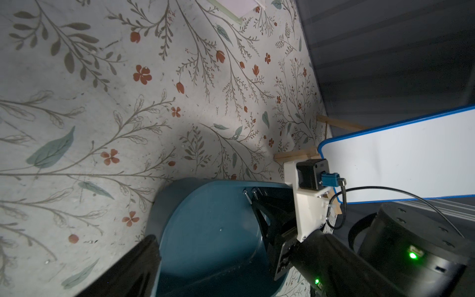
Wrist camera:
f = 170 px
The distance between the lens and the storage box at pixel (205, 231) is 24 cm.
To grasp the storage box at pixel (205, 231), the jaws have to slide left.
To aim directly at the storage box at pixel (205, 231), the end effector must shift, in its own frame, down.
